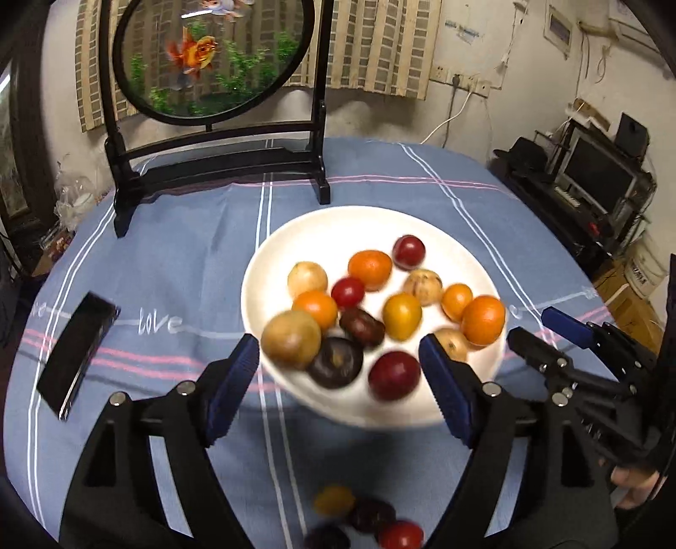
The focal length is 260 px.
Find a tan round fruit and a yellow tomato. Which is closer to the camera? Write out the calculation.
Tan round fruit: pixel (292, 339), depth ≈ 16.3 cm
Yellow tomato: pixel (402, 316), depth ≈ 20.9 cm
Comparison: 16.3 < 20.9
Answer: tan round fruit
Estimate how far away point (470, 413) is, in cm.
6.4
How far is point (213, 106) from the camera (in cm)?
29.3
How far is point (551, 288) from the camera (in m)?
0.28
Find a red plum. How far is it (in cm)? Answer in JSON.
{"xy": [394, 375], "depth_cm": 16.6}
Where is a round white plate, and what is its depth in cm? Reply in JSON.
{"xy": [296, 237], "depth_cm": 28.1}
